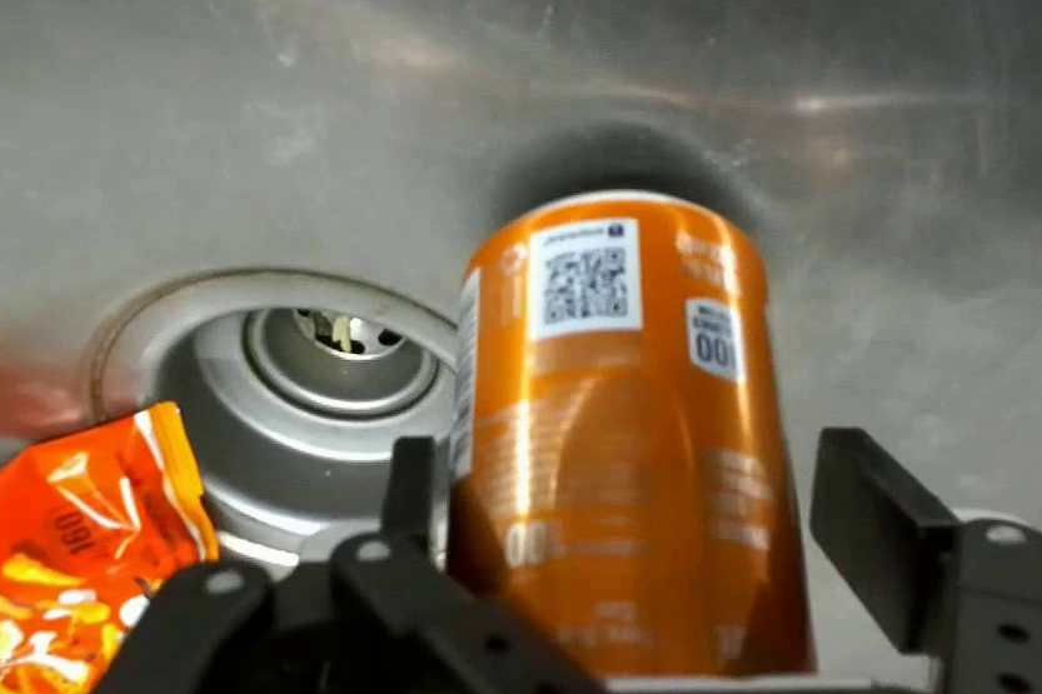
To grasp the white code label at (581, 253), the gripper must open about 0.018 m.
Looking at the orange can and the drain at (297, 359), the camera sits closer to the orange can.
